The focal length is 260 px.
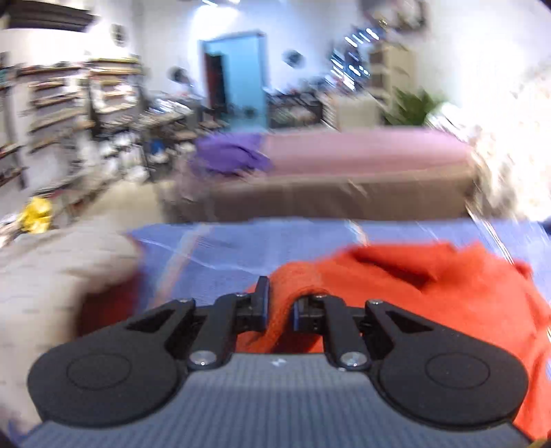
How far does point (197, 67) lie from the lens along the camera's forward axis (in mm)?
3946

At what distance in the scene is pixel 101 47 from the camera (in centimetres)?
237.0

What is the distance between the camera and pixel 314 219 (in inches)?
31.47

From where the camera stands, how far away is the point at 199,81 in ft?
13.40

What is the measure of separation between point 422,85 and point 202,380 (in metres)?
2.56

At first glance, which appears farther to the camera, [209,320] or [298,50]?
[298,50]

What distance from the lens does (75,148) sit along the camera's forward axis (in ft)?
7.26

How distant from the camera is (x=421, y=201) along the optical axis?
81.3cm

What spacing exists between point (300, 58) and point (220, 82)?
156.9 cm

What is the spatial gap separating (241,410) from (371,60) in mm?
2992

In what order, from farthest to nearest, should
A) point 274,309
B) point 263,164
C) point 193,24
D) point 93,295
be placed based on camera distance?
point 193,24 > point 263,164 > point 93,295 > point 274,309

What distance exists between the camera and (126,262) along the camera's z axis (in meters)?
0.24

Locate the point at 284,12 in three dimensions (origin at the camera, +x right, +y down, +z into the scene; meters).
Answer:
(0.100, -3.981, 3.532)

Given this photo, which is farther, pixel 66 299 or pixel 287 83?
pixel 287 83

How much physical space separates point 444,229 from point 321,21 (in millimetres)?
5007

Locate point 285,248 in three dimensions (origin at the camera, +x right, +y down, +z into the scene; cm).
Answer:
(1.0, 3.3, 41.3)

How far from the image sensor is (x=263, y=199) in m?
0.76

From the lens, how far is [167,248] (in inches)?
15.00

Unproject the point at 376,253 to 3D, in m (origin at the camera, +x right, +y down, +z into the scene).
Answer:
(0.134, 0.035, 0.340)

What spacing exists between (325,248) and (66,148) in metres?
3.11

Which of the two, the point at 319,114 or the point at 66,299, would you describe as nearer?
the point at 66,299

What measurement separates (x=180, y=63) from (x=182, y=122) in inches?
77.43

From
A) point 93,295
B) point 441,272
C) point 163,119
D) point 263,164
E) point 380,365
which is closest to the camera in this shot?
point 380,365
